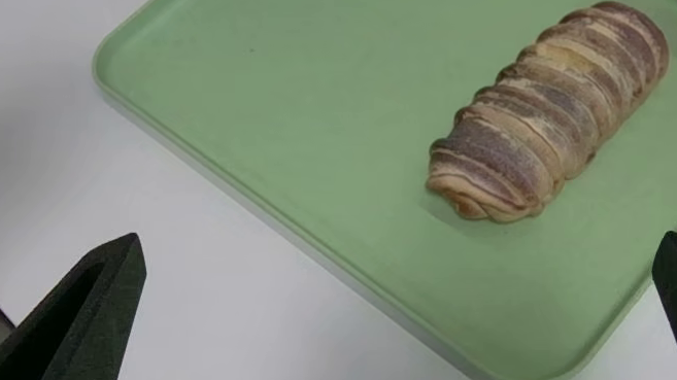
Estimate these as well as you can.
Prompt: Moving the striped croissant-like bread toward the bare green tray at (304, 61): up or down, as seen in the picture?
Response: Up.

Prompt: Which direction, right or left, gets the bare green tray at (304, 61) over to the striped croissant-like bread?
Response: Right.

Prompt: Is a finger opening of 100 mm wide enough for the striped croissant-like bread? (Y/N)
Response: Y.

